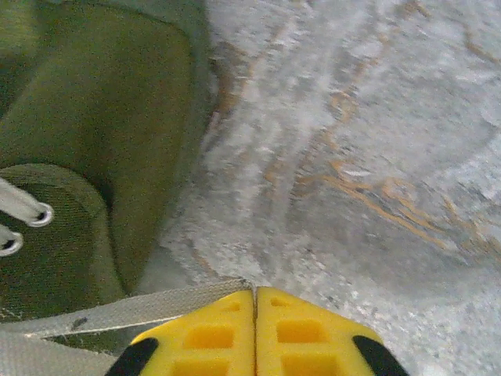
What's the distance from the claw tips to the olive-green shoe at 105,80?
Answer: Around 0.107 metres to the olive-green shoe at 105,80.
